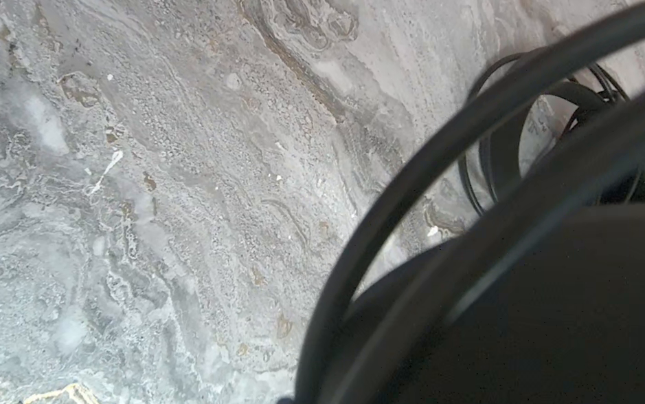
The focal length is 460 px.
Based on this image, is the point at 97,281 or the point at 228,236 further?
the point at 228,236

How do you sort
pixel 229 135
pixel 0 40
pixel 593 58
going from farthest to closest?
pixel 229 135
pixel 0 40
pixel 593 58

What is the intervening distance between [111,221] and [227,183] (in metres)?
0.07

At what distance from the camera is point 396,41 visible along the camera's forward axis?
36.9 centimetres

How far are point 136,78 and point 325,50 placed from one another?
0.449 ft

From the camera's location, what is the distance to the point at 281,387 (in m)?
0.35

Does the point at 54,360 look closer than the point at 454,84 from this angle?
Yes

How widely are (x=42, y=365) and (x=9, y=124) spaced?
128 millimetres

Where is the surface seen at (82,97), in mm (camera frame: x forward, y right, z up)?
(257, -139, 57)

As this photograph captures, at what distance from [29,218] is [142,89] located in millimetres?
92

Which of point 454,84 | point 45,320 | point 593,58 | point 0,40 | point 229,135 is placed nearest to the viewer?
point 593,58

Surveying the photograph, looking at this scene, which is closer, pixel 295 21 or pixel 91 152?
pixel 91 152

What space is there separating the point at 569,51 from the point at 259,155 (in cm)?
26.2

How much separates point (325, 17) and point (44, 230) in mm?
225

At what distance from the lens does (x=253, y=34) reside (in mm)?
306

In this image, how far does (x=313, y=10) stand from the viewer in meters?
0.33

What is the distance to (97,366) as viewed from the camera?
28.2cm

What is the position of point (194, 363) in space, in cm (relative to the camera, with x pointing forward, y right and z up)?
(31.4, -8.6, -9.8)

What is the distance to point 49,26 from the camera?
24.4 cm

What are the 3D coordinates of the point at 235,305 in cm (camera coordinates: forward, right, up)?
(32.4, -6.0, -6.5)

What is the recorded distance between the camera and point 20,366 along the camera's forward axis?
0.855 feet

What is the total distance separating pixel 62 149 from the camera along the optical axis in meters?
0.26

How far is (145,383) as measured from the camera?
29.8 centimetres
